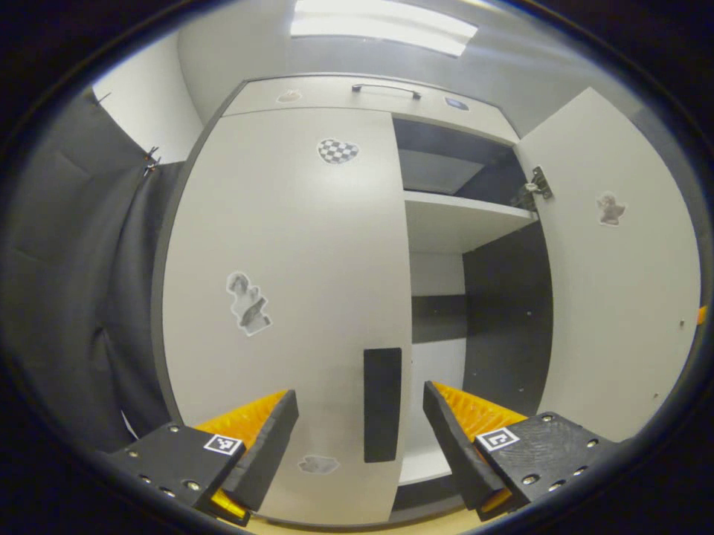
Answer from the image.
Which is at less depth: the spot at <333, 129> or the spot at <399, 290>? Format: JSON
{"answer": "spot at <399, 290>"}
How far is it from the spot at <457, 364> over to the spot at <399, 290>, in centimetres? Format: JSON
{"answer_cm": 45}
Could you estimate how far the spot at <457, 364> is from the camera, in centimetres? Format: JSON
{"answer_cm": 52}
